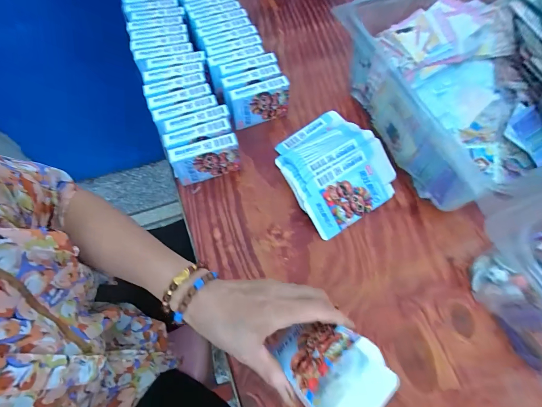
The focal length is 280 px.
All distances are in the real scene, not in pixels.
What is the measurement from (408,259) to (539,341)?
150mm

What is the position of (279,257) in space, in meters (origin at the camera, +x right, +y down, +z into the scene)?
(0.012, 0.072, 0.384)

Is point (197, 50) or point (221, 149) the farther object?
point (197, 50)

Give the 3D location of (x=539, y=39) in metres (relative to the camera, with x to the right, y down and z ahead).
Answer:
(0.366, -0.223, 0.388)

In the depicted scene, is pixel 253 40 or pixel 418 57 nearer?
pixel 418 57

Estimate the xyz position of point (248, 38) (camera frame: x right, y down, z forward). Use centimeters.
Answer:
(-3.7, -27.1, 46.7)

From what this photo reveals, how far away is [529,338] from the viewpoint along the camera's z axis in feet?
1.032

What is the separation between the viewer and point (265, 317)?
0.832 ft

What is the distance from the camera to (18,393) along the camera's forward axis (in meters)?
0.199

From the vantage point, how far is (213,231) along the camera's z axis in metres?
0.395

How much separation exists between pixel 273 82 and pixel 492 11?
33.2 cm

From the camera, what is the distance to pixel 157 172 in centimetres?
116.4

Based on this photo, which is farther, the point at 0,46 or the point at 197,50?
the point at 0,46

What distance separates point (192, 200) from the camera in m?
0.420

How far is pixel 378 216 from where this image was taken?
0.407 meters

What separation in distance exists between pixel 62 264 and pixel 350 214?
0.336m

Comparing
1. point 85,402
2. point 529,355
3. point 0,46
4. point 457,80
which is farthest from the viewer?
point 0,46

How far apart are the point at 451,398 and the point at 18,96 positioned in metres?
1.226

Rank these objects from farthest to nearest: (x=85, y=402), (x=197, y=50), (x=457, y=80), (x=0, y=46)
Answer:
(x=0, y=46) → (x=197, y=50) → (x=457, y=80) → (x=85, y=402)

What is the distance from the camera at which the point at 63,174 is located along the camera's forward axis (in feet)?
1.032

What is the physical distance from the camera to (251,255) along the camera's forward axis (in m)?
0.385

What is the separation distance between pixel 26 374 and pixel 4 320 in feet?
0.149

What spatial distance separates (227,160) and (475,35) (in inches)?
15.54
